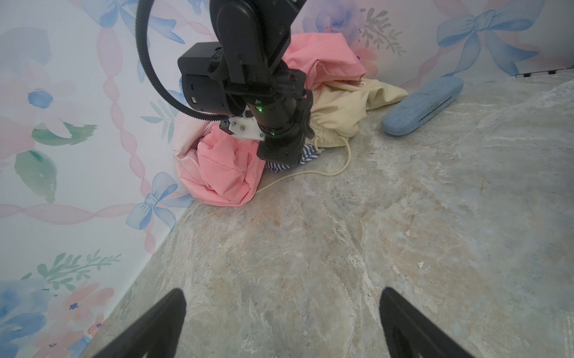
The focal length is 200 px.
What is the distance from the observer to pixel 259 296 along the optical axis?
32.3 cm

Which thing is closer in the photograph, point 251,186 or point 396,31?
point 251,186

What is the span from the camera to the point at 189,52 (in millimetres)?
219

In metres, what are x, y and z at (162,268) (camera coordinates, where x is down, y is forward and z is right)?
(0.180, 0.452, -0.269)

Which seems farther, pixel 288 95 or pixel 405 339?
pixel 288 95

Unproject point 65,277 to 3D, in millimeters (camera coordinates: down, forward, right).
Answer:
(176, 398, -430)

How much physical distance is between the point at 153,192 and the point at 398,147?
0.564 metres

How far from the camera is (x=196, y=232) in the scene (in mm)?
474

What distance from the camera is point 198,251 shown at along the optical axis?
0.437 metres

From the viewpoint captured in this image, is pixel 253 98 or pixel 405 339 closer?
pixel 405 339

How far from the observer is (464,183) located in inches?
11.59

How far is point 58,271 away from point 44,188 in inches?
6.03

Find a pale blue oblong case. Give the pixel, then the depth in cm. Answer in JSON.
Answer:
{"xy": [422, 105], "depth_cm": 36.8}

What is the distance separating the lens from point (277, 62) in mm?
192

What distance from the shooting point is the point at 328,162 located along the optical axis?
16.89 inches

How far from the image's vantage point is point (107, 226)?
44.1cm

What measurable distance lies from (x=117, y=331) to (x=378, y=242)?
51.9cm

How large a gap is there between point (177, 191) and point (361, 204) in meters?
0.470
